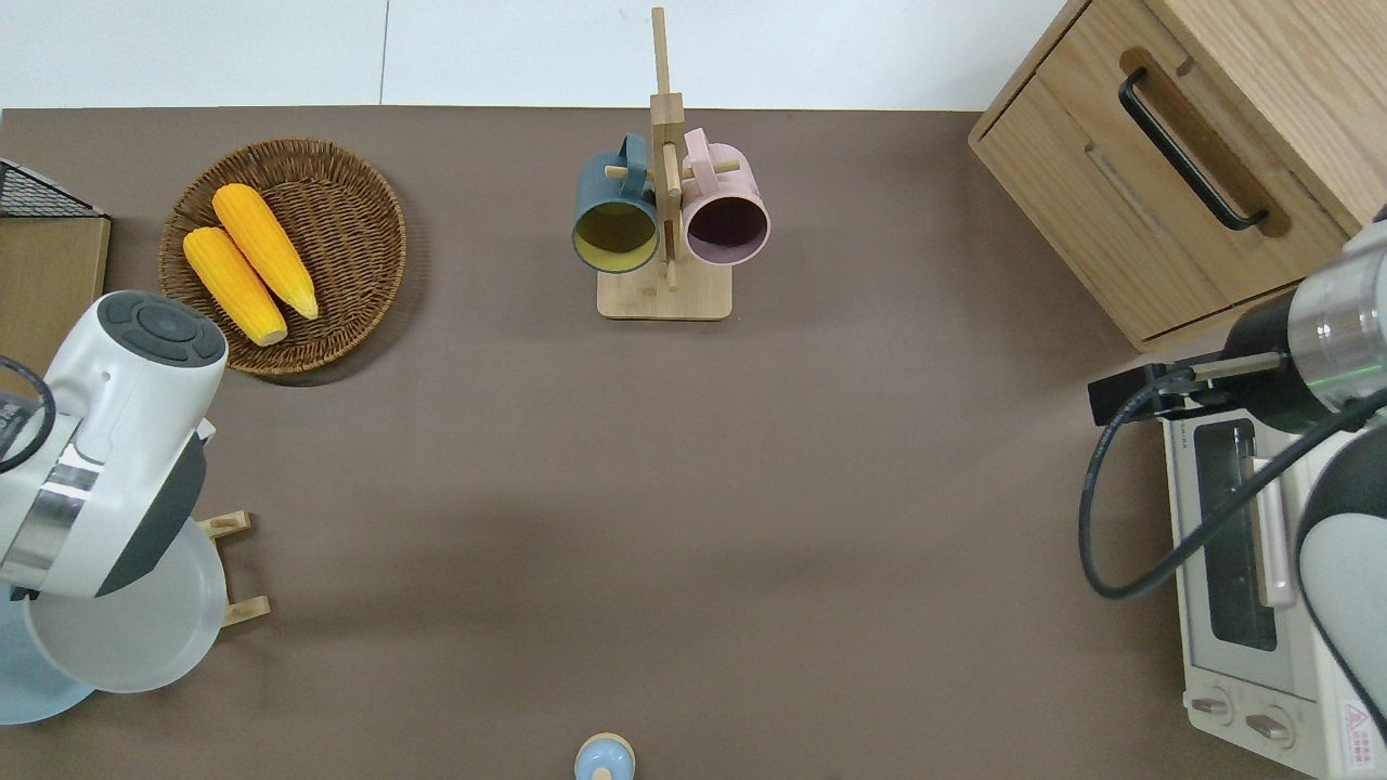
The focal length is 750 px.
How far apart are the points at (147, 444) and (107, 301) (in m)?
0.09
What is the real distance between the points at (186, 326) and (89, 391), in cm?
6.2
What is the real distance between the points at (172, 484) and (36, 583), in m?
0.08
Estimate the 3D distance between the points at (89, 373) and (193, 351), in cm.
5.2
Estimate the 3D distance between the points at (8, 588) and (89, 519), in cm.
32.1
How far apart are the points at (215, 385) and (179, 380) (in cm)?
3.5
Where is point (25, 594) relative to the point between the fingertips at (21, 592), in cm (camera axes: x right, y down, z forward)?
0.9, 0.0, -0.6
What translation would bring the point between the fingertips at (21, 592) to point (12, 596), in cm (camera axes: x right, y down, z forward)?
0.5, 0.0, -1.4
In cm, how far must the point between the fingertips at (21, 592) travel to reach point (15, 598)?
1.5
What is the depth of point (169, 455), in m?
0.44
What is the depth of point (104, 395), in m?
0.42
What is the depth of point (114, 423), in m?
0.42
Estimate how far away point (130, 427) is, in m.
0.42
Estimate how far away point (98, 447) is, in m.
0.41
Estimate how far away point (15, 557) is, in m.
0.39
